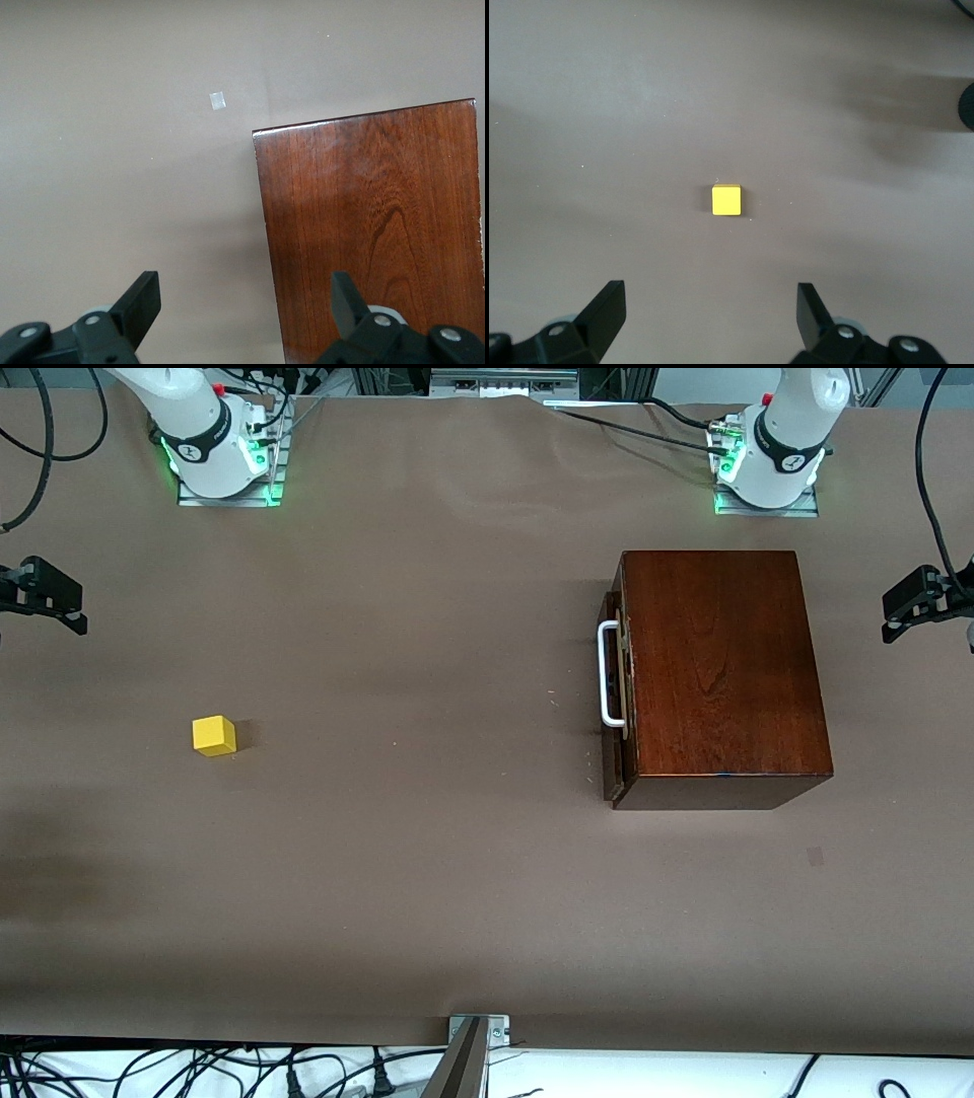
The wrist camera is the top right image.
the yellow block at x=726, y=200 distance along gripper axis ... 35.2 cm
